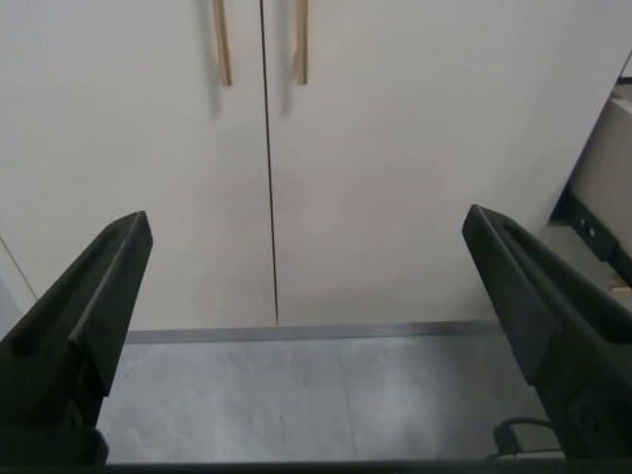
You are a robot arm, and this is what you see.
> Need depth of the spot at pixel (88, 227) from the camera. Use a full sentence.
From the lens, the spot at pixel (88, 227) is about 22.6 inches away.
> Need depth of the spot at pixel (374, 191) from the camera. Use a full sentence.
From the lens, the spot at pixel (374, 191) is about 23.1 inches away.
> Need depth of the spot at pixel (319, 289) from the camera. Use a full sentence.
From the lens, the spot at pixel (319, 289) is about 27.7 inches away.
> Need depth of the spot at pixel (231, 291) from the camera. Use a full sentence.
From the lens, the spot at pixel (231, 291) is about 27.1 inches away.
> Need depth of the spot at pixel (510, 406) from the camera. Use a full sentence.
From the lens, the spot at pixel (510, 406) is about 30.2 inches away.
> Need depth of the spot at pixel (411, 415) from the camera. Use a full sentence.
From the lens, the spot at pixel (411, 415) is about 29.3 inches away.
